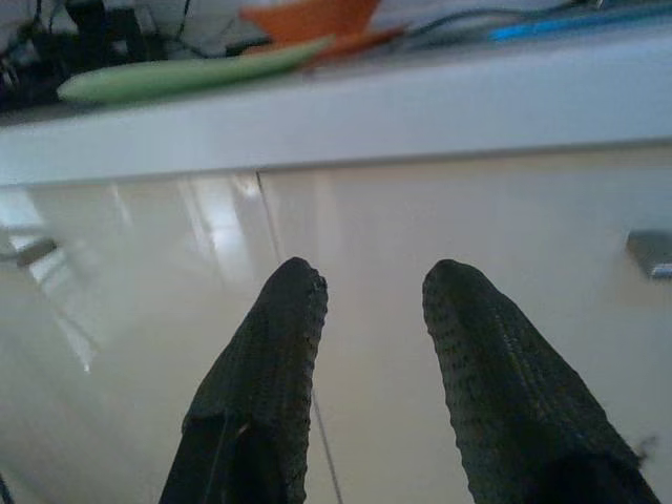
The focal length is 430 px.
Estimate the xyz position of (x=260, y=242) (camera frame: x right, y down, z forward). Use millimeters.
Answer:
(-52, -6, 288)

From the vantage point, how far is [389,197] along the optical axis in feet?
0.78

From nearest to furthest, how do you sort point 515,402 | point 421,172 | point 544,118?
point 515,402 < point 544,118 < point 421,172

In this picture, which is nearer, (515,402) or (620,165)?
(515,402)

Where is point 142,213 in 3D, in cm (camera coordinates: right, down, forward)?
(-13.9, -2.7, 30.3)

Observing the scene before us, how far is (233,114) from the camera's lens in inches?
9.06

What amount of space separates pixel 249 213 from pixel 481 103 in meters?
0.16

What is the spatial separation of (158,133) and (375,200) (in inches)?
5.22

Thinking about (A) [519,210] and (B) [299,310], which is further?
(A) [519,210]

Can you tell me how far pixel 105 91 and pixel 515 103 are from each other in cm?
27.4

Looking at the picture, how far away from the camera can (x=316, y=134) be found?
8.54 inches

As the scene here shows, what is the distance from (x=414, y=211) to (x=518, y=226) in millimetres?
55

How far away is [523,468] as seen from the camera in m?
0.06

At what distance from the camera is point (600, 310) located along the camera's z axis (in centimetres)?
23.4

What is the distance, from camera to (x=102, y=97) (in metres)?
0.31

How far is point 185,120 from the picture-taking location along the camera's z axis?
0.792 feet

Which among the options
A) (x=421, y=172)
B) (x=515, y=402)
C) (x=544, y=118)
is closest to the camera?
(x=515, y=402)

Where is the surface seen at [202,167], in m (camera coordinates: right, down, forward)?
(-0.079, -0.049, 0.249)

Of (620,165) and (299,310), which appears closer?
(299,310)

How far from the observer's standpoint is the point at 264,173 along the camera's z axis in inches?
10.04

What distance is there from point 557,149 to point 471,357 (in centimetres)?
15.3

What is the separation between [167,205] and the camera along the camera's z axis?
29.3 cm

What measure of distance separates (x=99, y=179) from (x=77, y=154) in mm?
19
